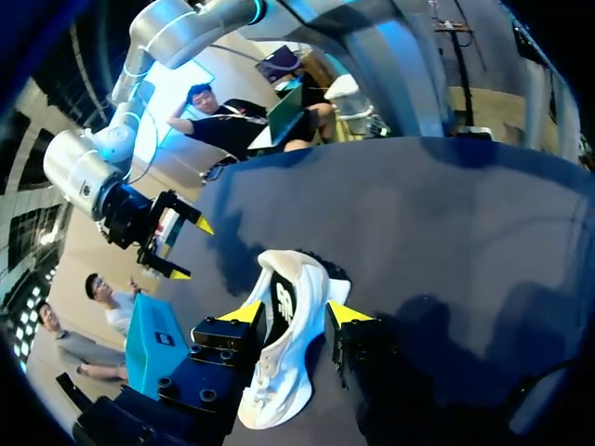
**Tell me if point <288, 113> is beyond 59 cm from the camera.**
Yes

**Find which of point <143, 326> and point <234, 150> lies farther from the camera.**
Point <234, 150>

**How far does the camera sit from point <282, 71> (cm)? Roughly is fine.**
187 cm

